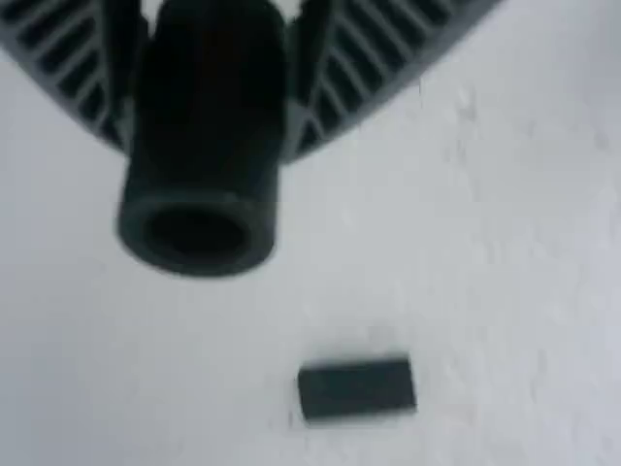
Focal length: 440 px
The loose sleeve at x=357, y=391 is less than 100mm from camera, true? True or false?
False
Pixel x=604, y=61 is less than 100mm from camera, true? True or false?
False
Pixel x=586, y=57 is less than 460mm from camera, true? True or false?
True
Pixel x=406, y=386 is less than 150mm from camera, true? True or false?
False
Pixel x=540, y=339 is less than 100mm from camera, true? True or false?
False
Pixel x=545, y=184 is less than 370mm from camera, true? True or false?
True
